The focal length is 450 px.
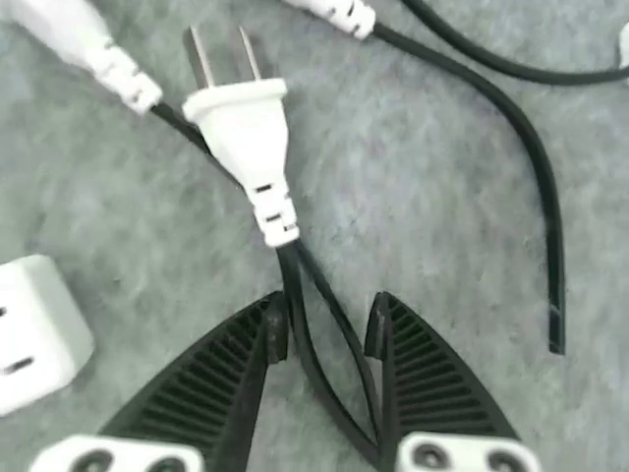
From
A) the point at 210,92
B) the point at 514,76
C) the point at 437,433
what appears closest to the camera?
the point at 437,433

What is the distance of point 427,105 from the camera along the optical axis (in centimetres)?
14.5

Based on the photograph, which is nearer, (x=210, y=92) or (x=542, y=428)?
(x=210, y=92)

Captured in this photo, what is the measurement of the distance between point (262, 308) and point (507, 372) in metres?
0.099

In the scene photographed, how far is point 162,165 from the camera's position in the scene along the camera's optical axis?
12.9 cm

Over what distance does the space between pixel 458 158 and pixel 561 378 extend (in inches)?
3.68

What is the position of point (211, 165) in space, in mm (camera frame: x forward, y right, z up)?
(132, -29, 19)

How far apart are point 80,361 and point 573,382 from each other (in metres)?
0.170

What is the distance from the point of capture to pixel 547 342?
16.6 cm

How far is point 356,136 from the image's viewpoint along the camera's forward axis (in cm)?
14.2

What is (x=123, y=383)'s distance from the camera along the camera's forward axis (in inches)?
5.19

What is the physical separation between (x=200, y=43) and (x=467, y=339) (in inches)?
5.06

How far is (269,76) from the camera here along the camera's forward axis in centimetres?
13.4

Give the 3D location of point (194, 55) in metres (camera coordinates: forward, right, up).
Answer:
(0.121, -0.031, 0.047)

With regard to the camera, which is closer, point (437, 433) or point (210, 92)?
point (437, 433)

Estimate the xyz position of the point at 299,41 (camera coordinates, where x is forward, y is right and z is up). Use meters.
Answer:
(0.135, -0.003, 0.057)

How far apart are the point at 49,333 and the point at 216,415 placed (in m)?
0.053

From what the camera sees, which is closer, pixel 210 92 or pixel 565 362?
pixel 210 92

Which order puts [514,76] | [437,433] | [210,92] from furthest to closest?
[514,76] > [210,92] > [437,433]

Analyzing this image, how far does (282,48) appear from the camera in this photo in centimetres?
13.4

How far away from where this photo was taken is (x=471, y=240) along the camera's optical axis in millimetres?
154

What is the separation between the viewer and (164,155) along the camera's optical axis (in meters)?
0.129

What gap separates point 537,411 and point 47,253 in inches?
6.87
